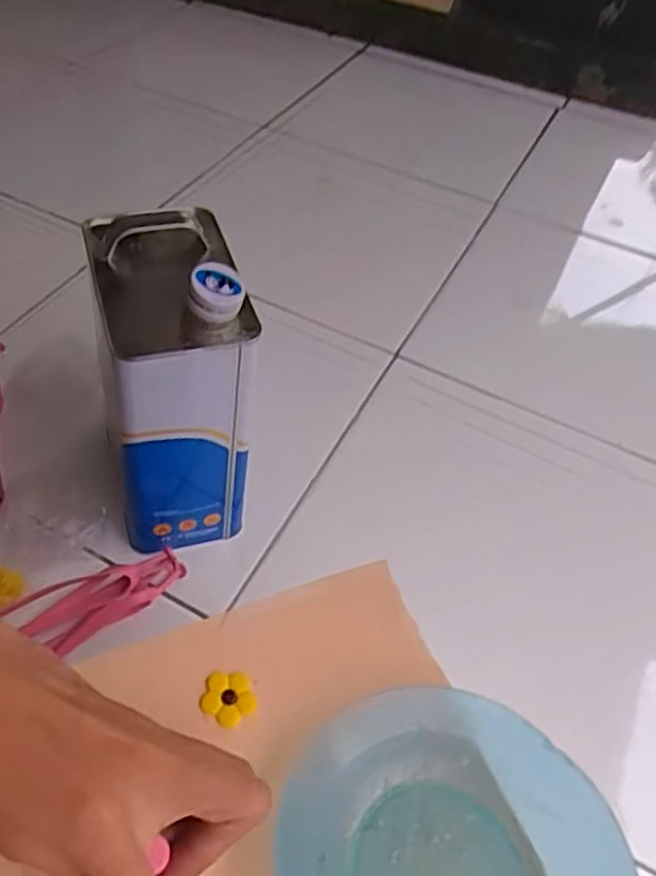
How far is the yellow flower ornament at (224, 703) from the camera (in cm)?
31.8
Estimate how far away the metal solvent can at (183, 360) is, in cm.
60.1
